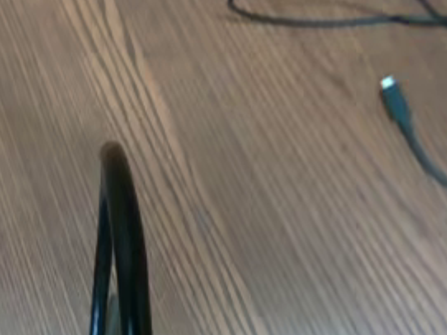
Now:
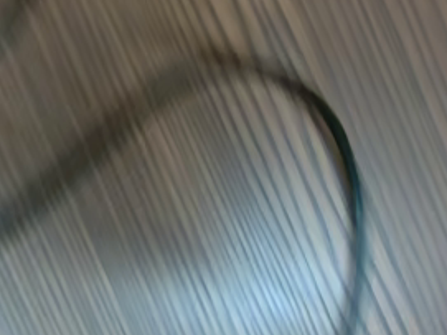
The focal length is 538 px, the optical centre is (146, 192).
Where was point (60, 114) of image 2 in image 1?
[70, 263]
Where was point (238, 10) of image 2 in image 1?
[179, 204]
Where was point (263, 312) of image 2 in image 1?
out of view
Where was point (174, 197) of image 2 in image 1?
hidden
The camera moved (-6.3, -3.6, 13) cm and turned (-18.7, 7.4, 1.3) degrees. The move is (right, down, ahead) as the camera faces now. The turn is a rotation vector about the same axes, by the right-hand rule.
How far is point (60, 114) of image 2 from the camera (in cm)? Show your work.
Same point in image 1: (70, 263)
Lens distortion: small
With the camera's turn undone = (70, 263) rotated by (18.7, -7.4, -1.3) degrees = (-5, 88)
Shift in x = -5 - 60 = -65 px
Pixels from centre = -5 - 146 = -151 px
Depth = (focal length * move right - pixels from centre * move ahead) / shift = (538 * (-6.3) - (-151) * 13) / (-65) = (-3389.4 - (-1963)) / (-65) = -1426.4 / (-65) = 21.9 cm
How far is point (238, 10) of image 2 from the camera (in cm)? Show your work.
Same point in image 1: (179, 204)
Lens distortion: small
With the camera's turn undone = (179, 204) rotated by (18.7, -7.4, -1.3) degrees = (107, 23)
Shift in x = 107 - 238 = -131 px
Pixels from centre = 107 - 146 = -39 px
Depth = (focal length * move right - pixels from centre * move ahead) / shift = (538 * (-6.3) - (-39) * 13) / (-131) = (-3389.4 - (-507)) / (-131) = -2882.4 / (-131) = 22.0 cm
